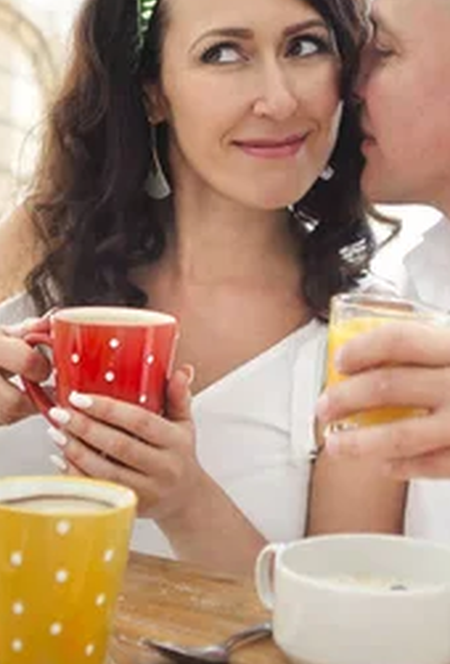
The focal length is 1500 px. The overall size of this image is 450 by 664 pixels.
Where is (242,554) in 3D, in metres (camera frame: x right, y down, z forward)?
(0.02, 0.23, 1.61)

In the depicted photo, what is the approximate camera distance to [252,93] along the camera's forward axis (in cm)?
177

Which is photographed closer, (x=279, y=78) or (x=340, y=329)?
(x=340, y=329)

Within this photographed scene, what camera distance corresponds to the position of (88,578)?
3.37 ft

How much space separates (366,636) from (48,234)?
1.07m

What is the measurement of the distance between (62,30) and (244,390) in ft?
6.77

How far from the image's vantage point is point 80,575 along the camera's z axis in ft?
3.36

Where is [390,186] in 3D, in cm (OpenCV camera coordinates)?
(19, -17, 176)

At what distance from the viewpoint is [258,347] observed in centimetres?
191

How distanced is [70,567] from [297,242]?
3.41 ft

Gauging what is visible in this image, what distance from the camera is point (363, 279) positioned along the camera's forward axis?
1983mm

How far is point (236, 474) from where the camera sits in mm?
1836

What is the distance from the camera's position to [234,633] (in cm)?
116

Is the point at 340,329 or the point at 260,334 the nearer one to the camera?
the point at 340,329

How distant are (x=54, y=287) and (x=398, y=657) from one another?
39.9 inches

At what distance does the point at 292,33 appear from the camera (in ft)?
5.90

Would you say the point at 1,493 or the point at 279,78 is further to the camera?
the point at 279,78

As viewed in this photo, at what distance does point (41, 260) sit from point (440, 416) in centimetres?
99

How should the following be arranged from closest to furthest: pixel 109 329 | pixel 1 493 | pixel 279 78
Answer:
pixel 1 493 → pixel 109 329 → pixel 279 78

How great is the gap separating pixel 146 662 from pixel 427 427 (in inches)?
10.4

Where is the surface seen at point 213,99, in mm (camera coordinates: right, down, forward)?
(-14, -279, 1794)

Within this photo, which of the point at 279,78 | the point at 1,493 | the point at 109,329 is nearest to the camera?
the point at 1,493

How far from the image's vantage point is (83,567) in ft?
3.35
